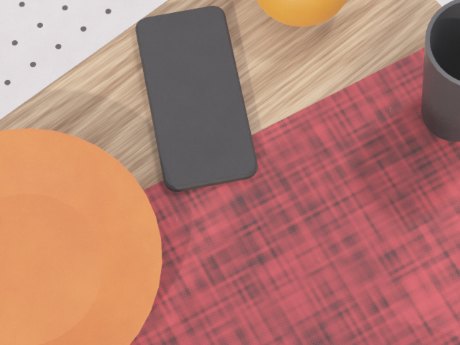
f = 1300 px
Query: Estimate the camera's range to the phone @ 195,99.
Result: Approx. 37.9 in.
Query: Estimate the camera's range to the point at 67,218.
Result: Approx. 36.8 in.
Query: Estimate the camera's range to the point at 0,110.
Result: Approx. 72.6 in.
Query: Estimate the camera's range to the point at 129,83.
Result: Approx. 38.6 in.
